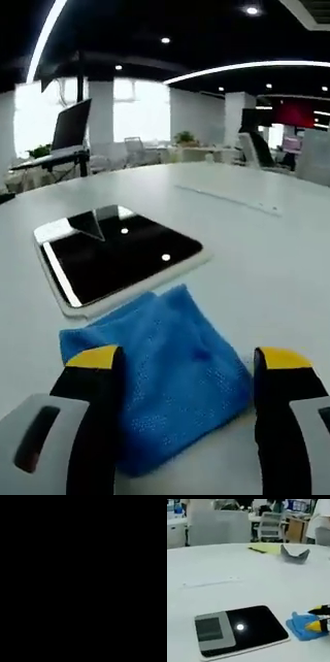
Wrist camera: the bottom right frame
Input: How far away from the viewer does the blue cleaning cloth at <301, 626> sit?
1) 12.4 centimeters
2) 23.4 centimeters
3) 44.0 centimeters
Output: 3
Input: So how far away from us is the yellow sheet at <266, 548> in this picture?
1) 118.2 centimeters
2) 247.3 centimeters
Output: 1
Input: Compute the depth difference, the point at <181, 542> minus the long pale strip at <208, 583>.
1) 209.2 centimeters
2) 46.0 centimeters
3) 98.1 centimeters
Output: 1
